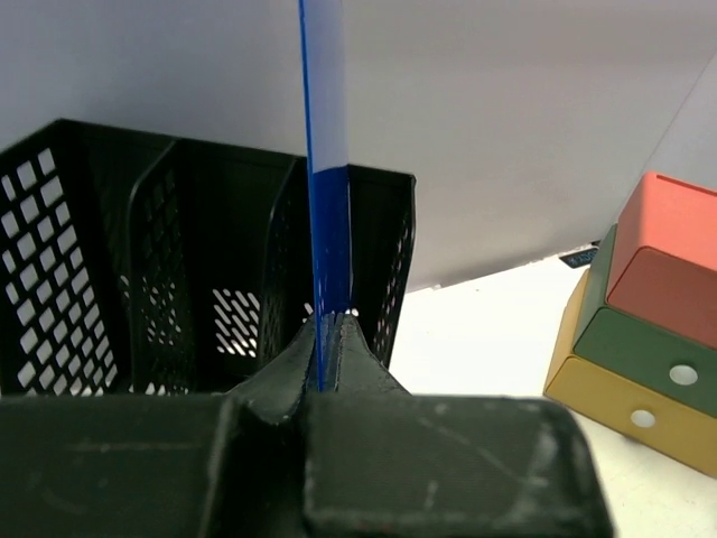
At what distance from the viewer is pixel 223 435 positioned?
38 millimetres

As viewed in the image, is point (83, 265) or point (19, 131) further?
point (83, 265)

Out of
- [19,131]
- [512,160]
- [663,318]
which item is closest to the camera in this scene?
[19,131]

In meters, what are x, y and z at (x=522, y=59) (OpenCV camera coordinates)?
(0.193, -0.238, 0.487)

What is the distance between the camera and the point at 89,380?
394 mm

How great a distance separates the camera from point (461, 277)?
0.697 metres

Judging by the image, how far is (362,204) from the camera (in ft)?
1.030

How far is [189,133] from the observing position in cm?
36.3

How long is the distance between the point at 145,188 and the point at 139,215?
1.7 cm

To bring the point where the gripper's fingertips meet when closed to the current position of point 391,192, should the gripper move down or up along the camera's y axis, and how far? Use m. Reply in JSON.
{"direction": "up", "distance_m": 0.073}

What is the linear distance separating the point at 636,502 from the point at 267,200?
457mm

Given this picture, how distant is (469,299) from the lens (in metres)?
0.647

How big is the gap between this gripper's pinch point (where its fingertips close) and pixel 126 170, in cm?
25.3

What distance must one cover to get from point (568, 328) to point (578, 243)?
1.129ft

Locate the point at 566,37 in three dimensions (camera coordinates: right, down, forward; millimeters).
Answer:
(248, -270, 499)

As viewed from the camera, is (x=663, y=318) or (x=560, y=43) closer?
(x=663, y=318)

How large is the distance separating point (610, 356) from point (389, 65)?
369 millimetres

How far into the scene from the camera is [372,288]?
356mm

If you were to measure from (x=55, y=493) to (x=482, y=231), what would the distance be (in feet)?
2.168

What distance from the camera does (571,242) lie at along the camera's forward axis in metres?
0.809

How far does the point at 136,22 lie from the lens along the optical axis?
0.299m

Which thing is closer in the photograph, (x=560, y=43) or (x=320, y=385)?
(x=320, y=385)

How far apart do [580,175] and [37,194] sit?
70.3 centimetres

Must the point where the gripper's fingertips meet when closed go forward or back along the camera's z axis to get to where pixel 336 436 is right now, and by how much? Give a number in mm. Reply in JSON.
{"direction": "back", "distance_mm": 117}

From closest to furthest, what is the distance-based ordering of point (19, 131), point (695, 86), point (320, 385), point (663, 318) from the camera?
point (320, 385) < point (19, 131) < point (663, 318) < point (695, 86)

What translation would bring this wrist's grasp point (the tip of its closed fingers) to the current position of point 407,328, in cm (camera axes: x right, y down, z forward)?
(8.1, 5.7, 43.4)

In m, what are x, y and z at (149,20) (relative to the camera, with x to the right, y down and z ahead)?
(-0.139, -0.175, 0.302)
